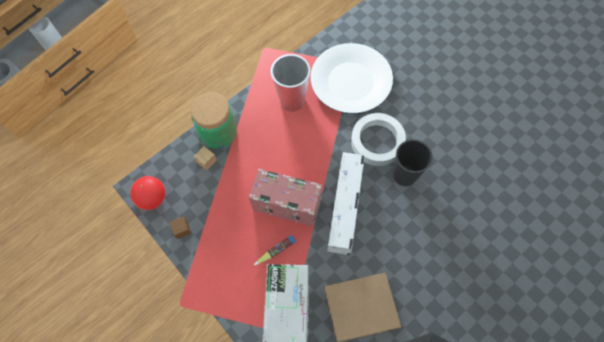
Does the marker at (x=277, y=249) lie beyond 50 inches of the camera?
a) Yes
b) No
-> b
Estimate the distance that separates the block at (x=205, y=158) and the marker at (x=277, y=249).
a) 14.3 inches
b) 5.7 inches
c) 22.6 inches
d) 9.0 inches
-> d
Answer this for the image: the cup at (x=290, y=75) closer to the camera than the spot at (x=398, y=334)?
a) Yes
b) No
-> b
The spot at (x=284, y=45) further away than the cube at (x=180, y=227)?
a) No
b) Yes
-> b
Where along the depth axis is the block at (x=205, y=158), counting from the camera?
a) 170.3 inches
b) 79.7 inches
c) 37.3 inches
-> c
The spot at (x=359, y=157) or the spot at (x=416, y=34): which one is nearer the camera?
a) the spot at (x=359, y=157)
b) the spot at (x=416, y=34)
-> a
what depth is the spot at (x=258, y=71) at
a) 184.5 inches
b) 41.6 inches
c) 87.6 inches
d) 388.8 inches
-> b
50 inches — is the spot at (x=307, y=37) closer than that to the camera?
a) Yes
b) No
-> b
